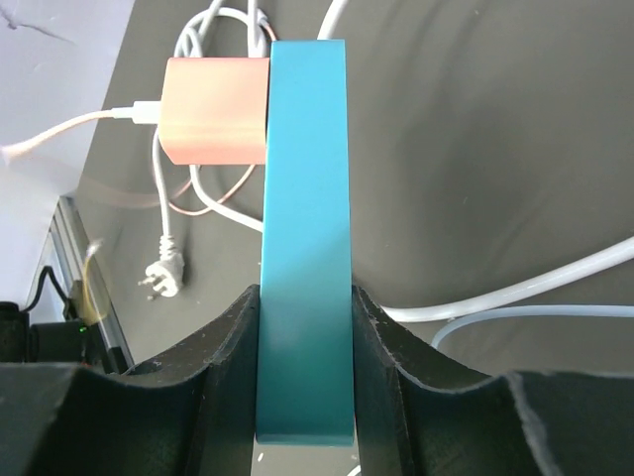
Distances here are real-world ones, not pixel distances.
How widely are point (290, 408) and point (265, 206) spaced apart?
0.219 feet

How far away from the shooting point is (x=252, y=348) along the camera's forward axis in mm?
109

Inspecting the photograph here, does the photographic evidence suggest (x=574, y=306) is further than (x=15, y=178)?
No

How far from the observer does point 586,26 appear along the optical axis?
0.534 feet

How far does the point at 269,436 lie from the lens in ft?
0.374

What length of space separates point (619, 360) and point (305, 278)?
126 mm

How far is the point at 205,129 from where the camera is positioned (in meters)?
0.151

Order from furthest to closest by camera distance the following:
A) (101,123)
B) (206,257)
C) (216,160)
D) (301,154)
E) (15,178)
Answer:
(15,178), (101,123), (206,257), (216,160), (301,154)

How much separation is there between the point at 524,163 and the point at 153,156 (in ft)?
1.233

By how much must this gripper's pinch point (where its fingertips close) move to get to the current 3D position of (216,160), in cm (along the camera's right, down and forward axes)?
(-3.9, -5.5, 1.7)

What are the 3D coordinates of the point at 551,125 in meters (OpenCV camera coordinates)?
(0.103, -0.051, 0.169)

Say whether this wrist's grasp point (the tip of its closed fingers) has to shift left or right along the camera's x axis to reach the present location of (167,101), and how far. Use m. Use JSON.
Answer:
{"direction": "left", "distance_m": 0.056}

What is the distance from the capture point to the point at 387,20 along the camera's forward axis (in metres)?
0.233

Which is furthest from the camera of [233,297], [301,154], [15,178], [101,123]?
[15,178]

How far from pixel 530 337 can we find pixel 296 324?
0.363ft

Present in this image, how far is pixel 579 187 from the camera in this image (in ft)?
0.527

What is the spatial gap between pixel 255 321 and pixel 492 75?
0.540ft

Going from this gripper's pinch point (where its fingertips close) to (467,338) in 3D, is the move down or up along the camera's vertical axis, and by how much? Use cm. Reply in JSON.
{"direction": "down", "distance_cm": 2.7}

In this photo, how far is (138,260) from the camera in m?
0.447

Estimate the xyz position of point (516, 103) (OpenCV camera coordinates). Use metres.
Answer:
(0.093, -0.064, 0.179)

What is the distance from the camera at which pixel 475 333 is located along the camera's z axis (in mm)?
185

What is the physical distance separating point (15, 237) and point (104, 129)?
31.0 cm

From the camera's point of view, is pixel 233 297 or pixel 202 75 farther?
pixel 233 297

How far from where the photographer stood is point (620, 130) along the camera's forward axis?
0.500 ft

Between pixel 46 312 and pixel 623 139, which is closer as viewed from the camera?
pixel 623 139

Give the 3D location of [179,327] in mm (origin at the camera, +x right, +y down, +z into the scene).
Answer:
(-132, 83, 373)

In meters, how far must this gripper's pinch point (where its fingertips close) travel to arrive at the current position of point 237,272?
0.178
